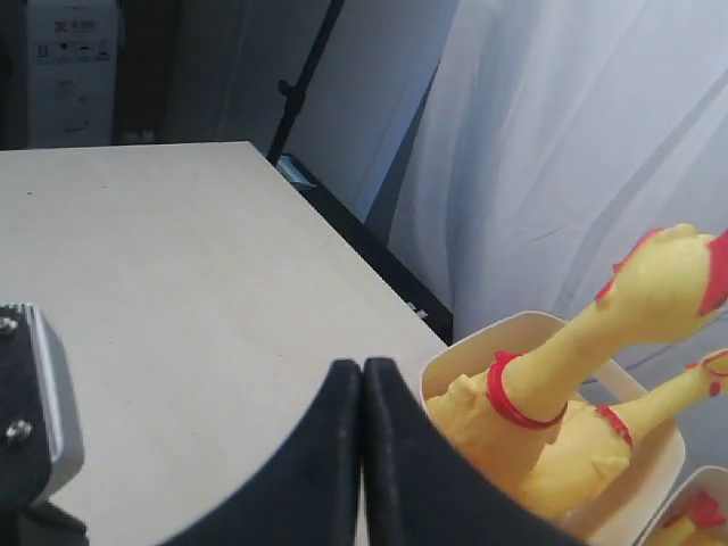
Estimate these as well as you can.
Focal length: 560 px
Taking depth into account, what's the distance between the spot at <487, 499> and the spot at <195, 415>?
46.3 cm
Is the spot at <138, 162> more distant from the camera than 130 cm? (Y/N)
N
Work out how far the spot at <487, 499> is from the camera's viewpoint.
6.8 cm
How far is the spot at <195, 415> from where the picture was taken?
48.8 cm
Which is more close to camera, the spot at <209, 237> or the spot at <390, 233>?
the spot at <209, 237>
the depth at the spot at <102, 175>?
69.6 cm
